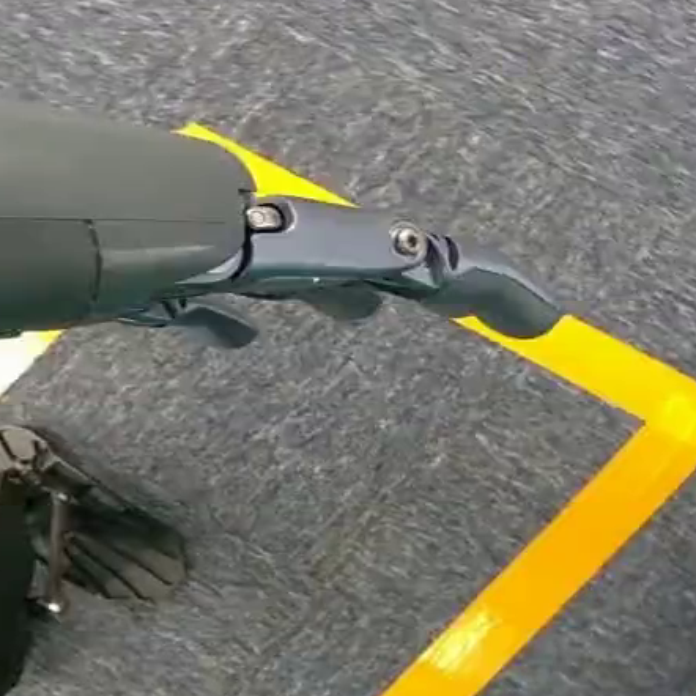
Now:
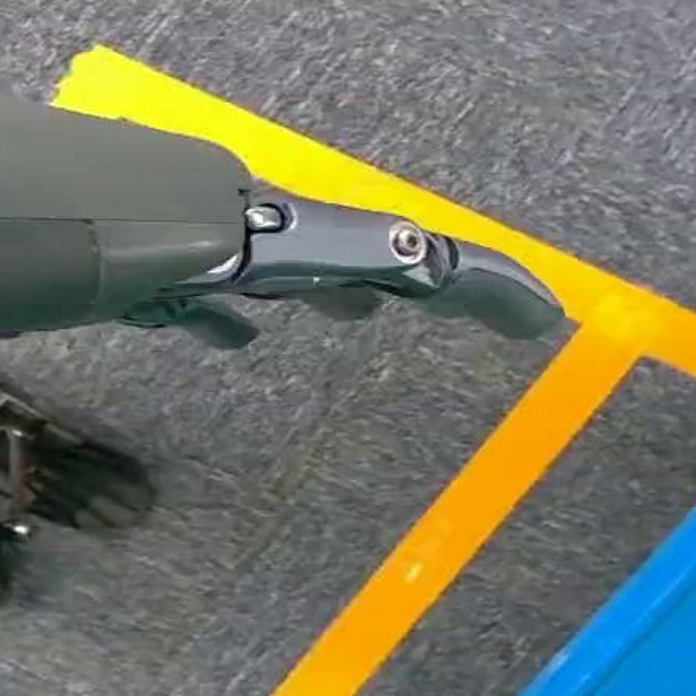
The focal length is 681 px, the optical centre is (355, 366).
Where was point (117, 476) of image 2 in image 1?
[153, 546]
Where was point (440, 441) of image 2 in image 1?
[488, 534]
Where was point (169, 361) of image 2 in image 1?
[222, 433]
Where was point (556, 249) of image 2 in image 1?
[625, 344]
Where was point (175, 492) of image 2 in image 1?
[210, 567]
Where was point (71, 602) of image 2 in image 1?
[89, 674]
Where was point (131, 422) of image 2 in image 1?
[175, 492]
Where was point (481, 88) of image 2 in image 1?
[561, 182]
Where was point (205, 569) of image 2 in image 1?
[231, 650]
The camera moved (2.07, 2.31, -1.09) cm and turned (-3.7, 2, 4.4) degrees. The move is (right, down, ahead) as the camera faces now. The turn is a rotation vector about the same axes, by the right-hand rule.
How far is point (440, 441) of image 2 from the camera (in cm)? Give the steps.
Same point in image 1: (488, 534)
Lens distortion: small
Corrected for the turn = (488, 534) rotated by (3.7, -2, -4.4) degrees = (472, 478)
Parallax in y = 478 - 441 = 37 px
Pixels from centre = 478 - 366 = 112 px
Depth = (focal length * move down - pixels from centre * move ahead) / parallax = (681 * 2.31 - 112 * (-1.09)) / 37 = (1573.11 - (-122.08)) / 37 = 1695.19 / 37 = 45.8 cm
